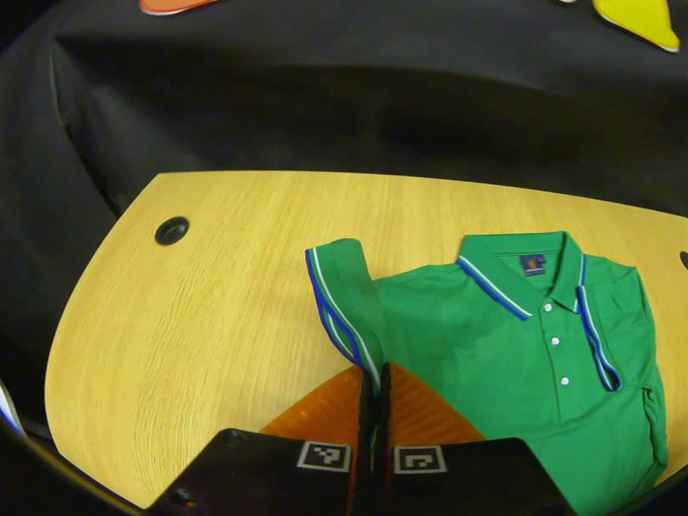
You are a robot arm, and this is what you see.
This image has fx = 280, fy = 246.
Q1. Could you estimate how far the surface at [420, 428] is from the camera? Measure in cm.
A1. 7.9 centimeters

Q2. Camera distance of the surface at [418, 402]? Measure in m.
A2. 0.098 meters

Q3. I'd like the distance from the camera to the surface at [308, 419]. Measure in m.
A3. 0.087 meters

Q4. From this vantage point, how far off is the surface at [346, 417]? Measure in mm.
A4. 89 millimeters

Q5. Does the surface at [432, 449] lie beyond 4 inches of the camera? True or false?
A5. false

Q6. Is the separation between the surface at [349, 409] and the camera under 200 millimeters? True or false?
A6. true

